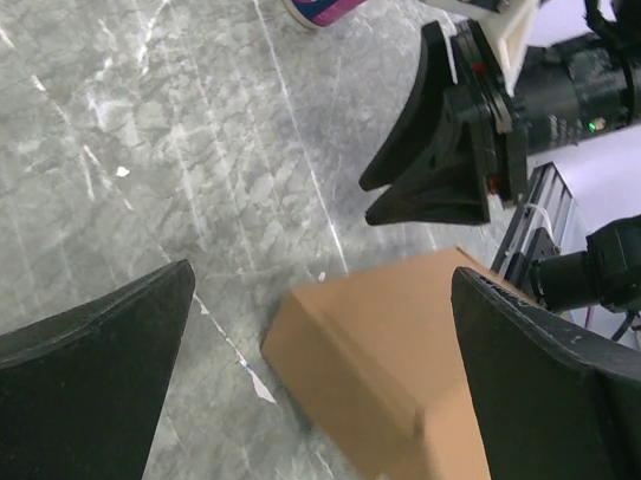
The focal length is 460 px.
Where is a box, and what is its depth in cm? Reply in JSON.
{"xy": [364, 350], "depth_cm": 22.2}
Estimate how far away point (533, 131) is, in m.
0.244
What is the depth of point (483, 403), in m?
0.117
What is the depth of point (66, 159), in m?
0.224
